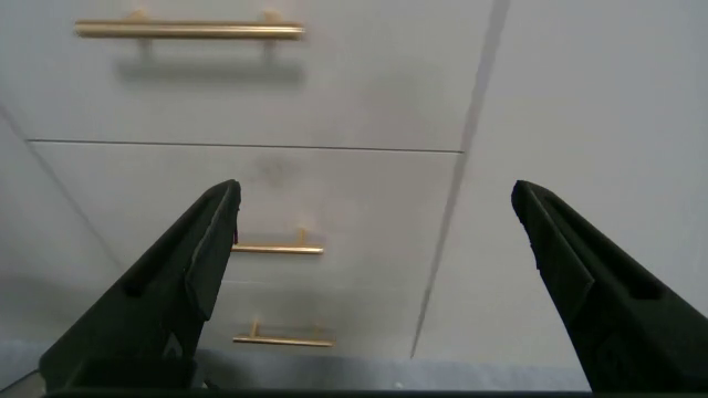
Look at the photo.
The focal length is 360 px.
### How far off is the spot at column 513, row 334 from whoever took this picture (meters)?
Maybe 0.59 m.

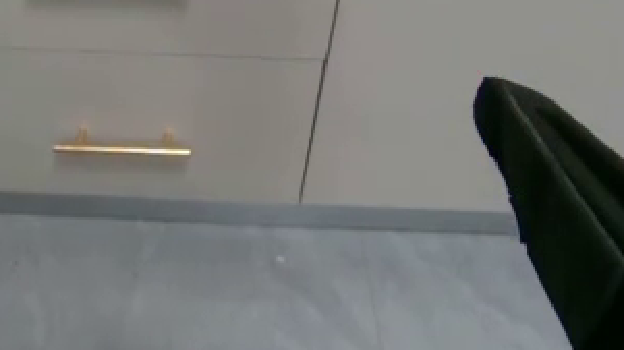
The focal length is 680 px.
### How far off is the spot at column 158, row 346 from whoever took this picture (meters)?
Maybe 0.77 m.

